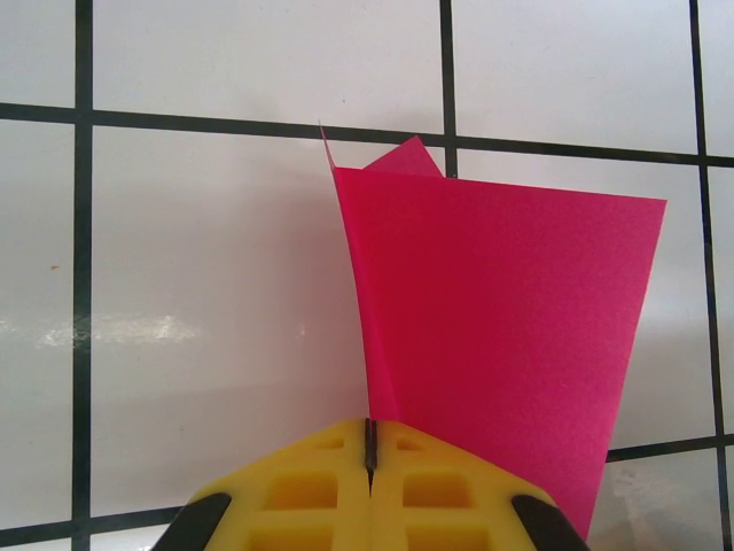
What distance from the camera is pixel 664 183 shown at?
15.8cm

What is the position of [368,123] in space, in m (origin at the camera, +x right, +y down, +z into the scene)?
(0.001, -0.045, 0.131)

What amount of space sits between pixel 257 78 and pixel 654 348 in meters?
0.153

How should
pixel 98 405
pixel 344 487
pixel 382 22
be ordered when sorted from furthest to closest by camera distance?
pixel 382 22
pixel 98 405
pixel 344 487

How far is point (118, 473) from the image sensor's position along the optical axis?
110 mm

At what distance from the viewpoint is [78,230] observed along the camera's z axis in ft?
0.364

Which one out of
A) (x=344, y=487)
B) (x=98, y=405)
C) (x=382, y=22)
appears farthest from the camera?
(x=382, y=22)

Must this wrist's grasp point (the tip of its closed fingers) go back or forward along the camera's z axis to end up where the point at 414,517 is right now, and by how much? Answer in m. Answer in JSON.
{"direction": "back", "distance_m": 0.034}

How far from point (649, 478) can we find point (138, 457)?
0.517 ft

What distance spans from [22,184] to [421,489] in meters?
0.114

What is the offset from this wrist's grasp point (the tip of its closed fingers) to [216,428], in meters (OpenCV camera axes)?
(-0.040, 0.005, 0.023)

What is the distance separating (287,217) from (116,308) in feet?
0.160

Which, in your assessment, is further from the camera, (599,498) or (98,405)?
(599,498)

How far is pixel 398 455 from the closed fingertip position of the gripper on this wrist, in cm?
1.9

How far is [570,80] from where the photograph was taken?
0.150 meters

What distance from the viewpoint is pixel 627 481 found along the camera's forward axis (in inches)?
5.81

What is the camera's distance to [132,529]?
11.1cm

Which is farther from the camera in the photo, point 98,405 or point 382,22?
point 382,22

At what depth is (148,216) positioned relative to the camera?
0.378ft

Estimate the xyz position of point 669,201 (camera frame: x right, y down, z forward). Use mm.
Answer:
(107, -27, 158)

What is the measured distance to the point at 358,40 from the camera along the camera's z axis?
0.132 m

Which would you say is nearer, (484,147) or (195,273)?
(195,273)

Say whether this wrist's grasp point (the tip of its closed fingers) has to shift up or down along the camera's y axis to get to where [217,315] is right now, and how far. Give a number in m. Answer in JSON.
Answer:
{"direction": "up", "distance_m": 0.025}

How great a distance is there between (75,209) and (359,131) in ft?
0.253

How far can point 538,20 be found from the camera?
148 mm

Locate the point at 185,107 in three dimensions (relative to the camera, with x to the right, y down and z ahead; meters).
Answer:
(-0.047, -0.045, 0.119)

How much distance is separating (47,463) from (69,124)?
82 millimetres
